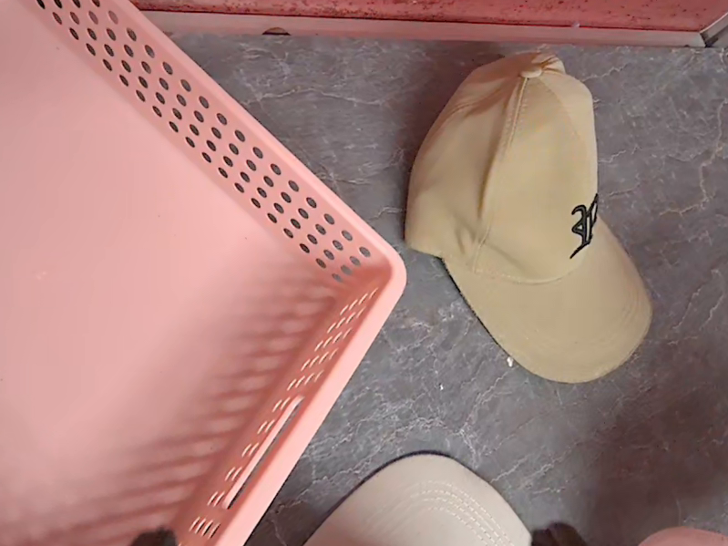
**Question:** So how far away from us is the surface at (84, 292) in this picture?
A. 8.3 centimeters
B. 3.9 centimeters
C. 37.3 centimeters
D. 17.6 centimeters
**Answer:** C

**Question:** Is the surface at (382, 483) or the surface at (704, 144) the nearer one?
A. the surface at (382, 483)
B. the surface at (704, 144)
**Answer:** A

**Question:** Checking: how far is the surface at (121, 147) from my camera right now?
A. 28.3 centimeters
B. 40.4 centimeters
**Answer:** B

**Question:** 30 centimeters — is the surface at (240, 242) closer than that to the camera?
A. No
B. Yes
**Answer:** A

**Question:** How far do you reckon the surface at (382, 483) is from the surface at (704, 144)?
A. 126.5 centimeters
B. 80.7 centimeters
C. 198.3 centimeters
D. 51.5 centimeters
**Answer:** D

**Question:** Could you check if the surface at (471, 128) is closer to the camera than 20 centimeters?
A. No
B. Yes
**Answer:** A

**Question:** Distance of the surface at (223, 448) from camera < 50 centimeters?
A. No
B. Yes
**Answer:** B

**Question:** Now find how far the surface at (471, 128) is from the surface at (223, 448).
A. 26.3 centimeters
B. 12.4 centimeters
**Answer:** A

